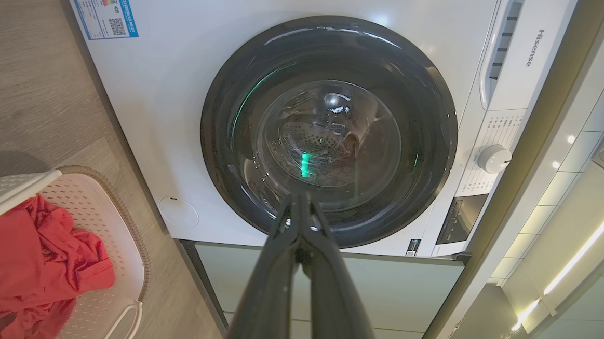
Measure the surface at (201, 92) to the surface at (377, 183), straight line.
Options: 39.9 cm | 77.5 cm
39.9 cm
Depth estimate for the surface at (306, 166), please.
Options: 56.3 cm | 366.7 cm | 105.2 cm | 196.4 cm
56.3 cm
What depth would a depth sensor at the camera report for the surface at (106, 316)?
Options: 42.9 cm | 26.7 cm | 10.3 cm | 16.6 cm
42.9 cm
